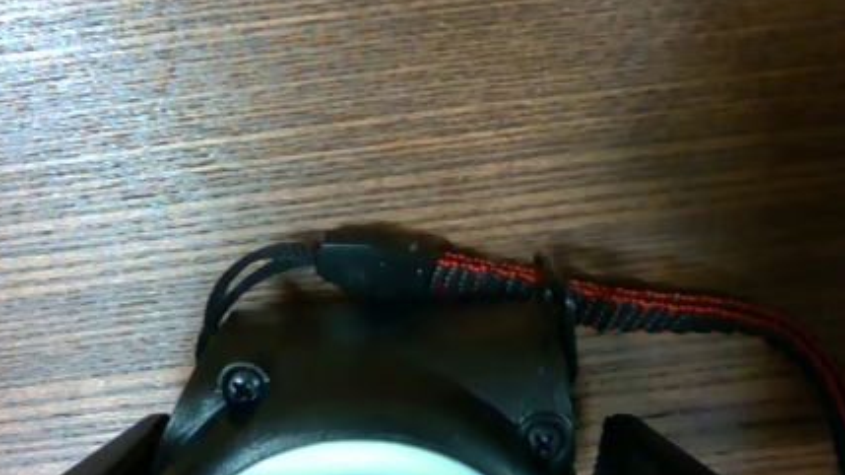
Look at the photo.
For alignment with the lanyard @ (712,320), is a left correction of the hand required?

nope

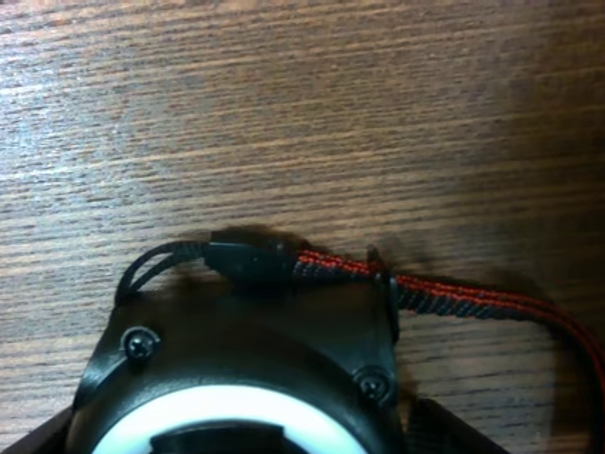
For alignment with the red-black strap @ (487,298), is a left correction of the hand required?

nope

